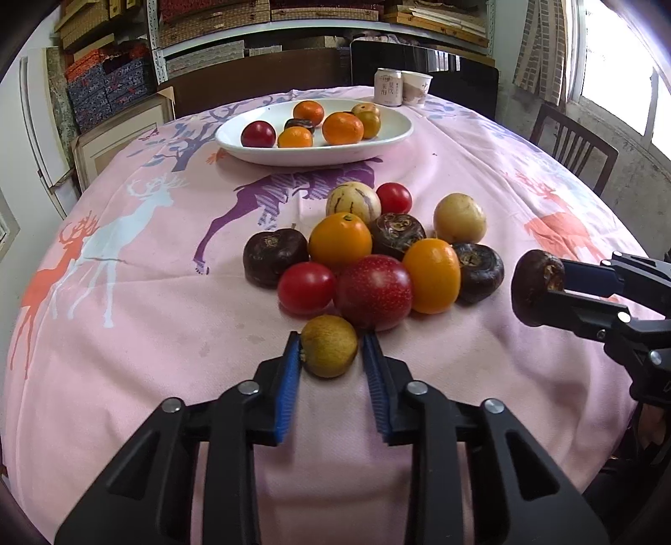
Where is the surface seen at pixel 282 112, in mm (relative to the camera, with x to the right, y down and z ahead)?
(-81, -270, 359)

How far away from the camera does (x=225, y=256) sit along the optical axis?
0.569ft

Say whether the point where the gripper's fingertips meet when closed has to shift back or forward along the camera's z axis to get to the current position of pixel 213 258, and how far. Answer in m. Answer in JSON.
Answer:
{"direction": "forward", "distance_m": 0.042}

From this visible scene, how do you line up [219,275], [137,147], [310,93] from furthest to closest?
[310,93] > [137,147] > [219,275]

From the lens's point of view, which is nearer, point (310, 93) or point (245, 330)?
point (245, 330)

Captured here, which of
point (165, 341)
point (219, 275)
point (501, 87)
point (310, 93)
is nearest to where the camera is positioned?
point (165, 341)

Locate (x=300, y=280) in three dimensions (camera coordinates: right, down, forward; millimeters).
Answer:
(-15, 2, 128)

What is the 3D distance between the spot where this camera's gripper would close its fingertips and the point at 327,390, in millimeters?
26

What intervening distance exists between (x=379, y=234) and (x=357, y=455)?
12.5cm

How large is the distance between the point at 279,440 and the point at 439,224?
6.26 inches

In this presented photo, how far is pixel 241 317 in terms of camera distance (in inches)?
5.55

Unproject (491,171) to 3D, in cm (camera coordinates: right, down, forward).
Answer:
(20.6, -13.5, 26.6)

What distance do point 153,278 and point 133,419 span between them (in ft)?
0.346

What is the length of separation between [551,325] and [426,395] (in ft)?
0.277

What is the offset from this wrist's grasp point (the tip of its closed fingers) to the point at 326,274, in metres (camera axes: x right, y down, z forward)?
(-0.003, -0.036, 0.001)

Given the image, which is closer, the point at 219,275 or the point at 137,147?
the point at 219,275

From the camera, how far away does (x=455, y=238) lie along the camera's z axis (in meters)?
0.159

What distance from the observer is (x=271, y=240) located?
0.155 metres

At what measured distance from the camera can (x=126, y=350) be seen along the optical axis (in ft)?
0.388

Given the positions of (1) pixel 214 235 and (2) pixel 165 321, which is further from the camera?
(1) pixel 214 235

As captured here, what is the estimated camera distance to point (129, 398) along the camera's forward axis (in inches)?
3.90

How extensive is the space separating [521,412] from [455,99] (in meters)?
1.571

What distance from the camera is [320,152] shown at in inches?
8.45

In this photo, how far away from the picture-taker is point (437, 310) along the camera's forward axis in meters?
0.129

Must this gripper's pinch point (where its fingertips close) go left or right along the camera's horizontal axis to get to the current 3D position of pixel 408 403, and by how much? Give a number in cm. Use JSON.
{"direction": "right", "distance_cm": 2.4}

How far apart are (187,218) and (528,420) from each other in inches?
11.50

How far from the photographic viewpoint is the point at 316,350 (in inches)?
4.24
